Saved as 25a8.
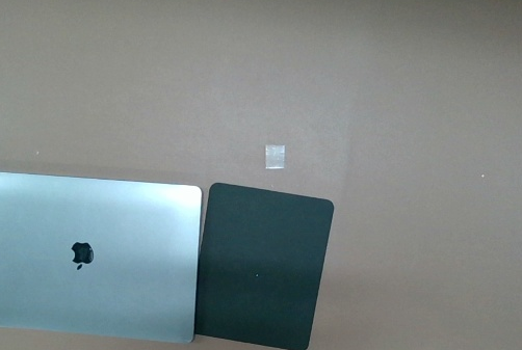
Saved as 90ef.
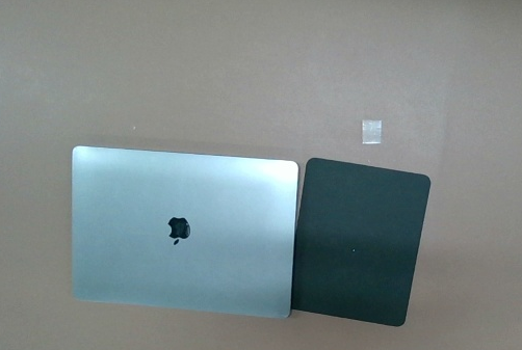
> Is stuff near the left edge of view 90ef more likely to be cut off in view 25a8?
Yes.
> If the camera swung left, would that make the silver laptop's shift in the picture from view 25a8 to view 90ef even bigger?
Yes.
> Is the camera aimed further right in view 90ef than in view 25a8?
No.
